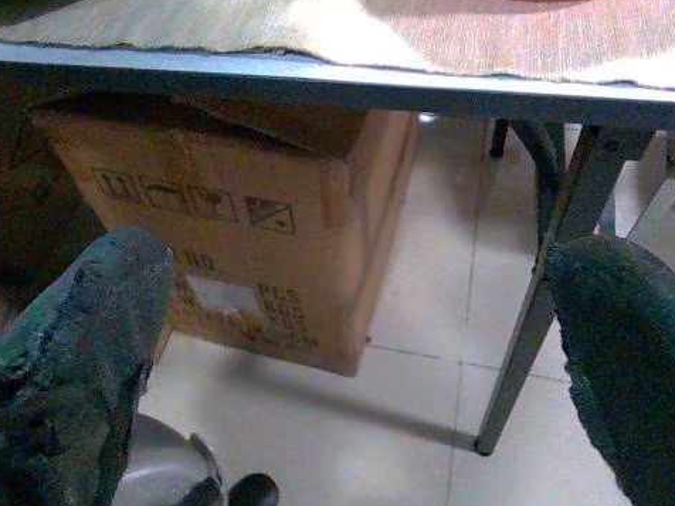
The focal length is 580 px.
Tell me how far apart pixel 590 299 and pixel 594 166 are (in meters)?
0.26

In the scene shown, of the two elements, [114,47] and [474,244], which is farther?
[474,244]

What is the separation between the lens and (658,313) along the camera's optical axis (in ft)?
0.24

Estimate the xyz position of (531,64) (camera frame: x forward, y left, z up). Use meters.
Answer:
(0.240, -0.082, 0.080)

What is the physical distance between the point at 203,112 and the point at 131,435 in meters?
0.49

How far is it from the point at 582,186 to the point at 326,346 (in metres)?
0.54

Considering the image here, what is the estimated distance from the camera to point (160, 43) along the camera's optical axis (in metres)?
0.27

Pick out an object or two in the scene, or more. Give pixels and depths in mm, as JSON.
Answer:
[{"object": "cardboard box", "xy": [250, 233], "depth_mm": 628}]

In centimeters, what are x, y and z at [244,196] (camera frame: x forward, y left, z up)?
(57.2, 9.4, 5.8)

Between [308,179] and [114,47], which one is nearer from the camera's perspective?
[114,47]

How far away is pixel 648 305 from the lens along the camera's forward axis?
2.97 inches

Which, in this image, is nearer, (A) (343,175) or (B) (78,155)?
(A) (343,175)

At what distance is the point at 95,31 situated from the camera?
28.4 cm

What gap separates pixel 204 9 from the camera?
0.948 feet

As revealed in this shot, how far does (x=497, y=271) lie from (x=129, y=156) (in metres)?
0.60

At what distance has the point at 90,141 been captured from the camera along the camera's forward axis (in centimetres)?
57.2

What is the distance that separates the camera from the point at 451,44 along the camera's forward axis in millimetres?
254

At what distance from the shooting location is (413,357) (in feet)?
2.90
